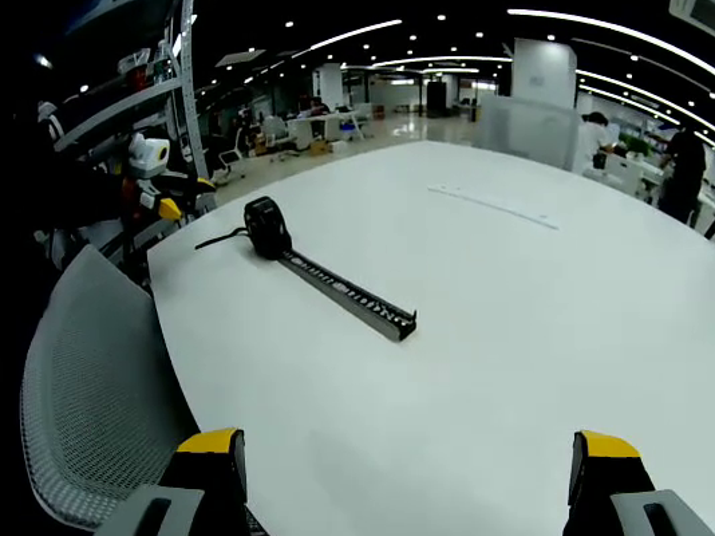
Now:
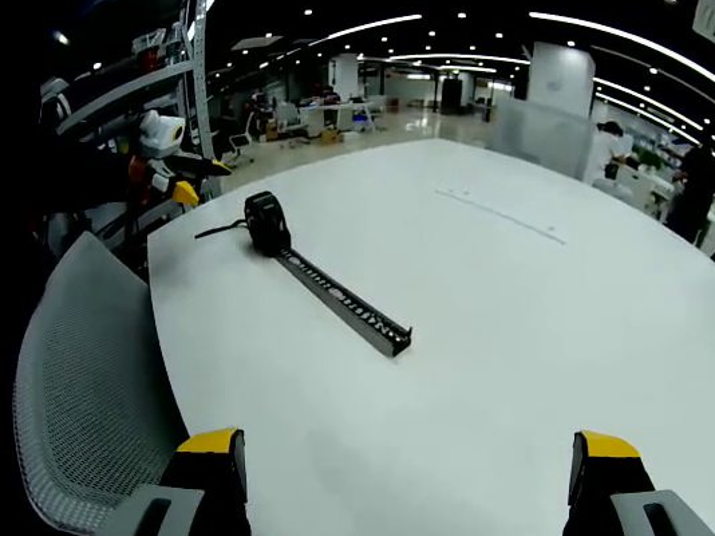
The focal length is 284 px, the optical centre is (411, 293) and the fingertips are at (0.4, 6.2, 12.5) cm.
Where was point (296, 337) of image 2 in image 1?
[303, 330]
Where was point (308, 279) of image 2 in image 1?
[311, 276]
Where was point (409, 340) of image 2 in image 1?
[414, 324]
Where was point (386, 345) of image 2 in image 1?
[392, 330]
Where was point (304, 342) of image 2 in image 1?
[311, 334]
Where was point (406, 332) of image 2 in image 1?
[411, 317]
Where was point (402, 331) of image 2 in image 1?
[407, 316]
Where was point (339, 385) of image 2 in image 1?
[348, 372]
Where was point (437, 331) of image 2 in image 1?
[440, 317]
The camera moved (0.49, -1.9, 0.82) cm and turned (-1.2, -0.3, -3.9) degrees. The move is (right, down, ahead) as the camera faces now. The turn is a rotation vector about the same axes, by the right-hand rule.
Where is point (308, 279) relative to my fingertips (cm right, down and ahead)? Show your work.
Match in image 1: (311, 276)
Lens distortion: small
Without the rotation = (311, 276) rotated by (1.2, 0.3, 3.9) degrees = (314, 263)
Shift in y = 263 - 279 = -16 px
Pixels from centre = 263 - 293 = -30 px
Depth = (focal length * move down - pixels from centre * move ahead) / shift = (284 * (-1.9) - (-30) * 0.82) / (-16) = (-539.6 - (-24.6)) / (-16) = -515 / (-16) = 32.2 cm
Right of the camera: about -12.2 cm
Down from the camera: about -1.7 cm
From the fingertips = (right, down, depth) - fingertips = (-12.2, -1.7, 32.2) - (0.4, 6.2, 12.5) = (-12.6, -7.9, 19.7) cm
Between the fingers? no
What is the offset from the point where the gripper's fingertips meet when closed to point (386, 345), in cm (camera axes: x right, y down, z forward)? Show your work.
Match in image 1: (392, 330)
Lens distortion: small
Without the rotation = (392, 330) rotated by (1.2, 0.3, 3.9) degrees = (391, 323)
Shift in y = 323 - 345 = -22 px
Pixels from centre = 323 - 293 = 30 px
Depth = (focal length * move down - pixels from centre * move ahead) / shift = (284 * (-1.9) - 30 * 0.82) / (-22) = (-539.6 - 24.6) / (-22) = -564.2 / (-22) = 25.6 cm
Right of the camera = (x - centre x) * depth / focal length = (386 - 411) * 25.6 / 284 = -2.3 cm
Down from the camera = (y - centre y) * depth / focal length = (345 - 293) * 25.6 / 284 = 4.7 cm
From the fingertips = (right, down, depth) - fingertips = (-2.3, 4.7, 25.6) - (0.4, 6.2, 12.5) = (-2.7, -1.5, 13.1) cm
Between the fingers? no
